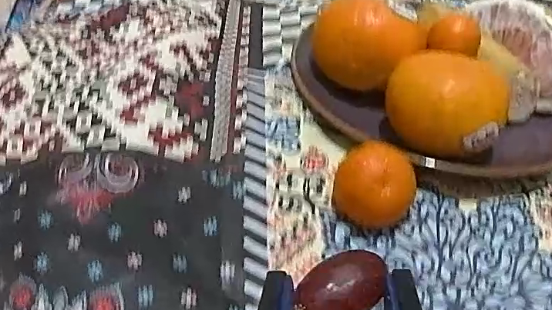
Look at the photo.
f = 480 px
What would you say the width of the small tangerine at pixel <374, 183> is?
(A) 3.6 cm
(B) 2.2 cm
A

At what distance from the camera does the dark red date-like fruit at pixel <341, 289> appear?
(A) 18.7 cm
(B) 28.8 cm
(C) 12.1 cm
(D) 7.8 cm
C

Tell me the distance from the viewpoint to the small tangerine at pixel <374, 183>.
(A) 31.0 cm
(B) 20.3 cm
B

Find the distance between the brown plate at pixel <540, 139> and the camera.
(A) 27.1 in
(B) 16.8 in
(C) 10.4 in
C

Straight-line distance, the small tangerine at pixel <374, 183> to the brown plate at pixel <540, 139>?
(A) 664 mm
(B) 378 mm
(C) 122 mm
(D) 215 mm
C

